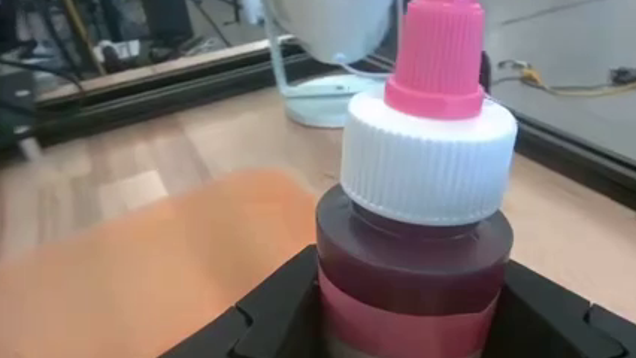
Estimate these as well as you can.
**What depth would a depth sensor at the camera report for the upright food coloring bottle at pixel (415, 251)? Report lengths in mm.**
~73 millimeters

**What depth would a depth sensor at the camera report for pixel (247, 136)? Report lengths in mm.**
~414 millimeters

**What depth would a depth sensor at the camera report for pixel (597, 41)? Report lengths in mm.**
~2835 millimeters

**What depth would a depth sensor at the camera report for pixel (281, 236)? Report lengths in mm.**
~289 millimeters

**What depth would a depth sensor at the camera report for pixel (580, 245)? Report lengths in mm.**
~249 millimeters

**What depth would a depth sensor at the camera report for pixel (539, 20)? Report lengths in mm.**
~3296 millimeters

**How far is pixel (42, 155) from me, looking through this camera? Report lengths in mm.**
~425 millimeters

